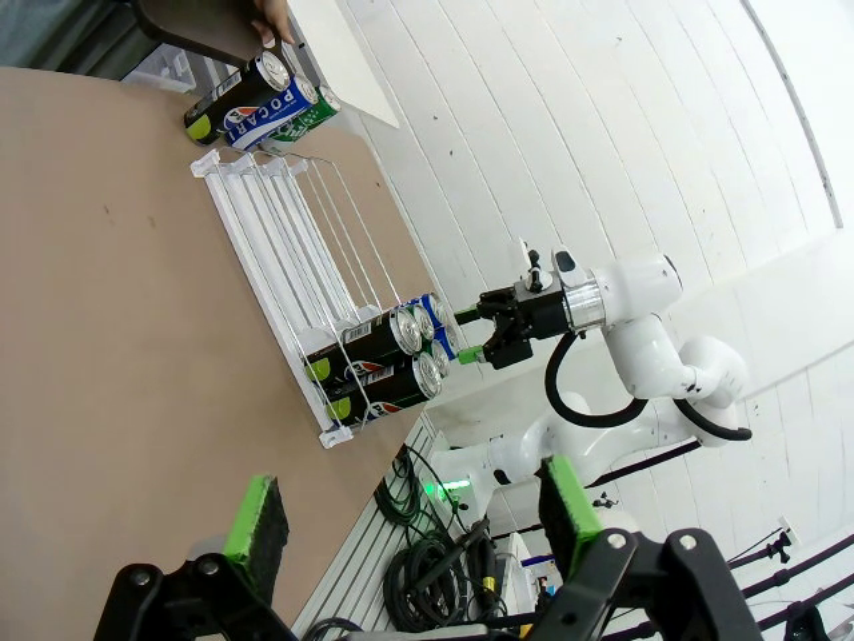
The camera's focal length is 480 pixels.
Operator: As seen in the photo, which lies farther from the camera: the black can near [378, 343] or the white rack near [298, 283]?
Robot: The white rack
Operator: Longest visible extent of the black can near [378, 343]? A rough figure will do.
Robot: Around 140 mm
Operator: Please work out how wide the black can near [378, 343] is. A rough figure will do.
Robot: Around 54 mm
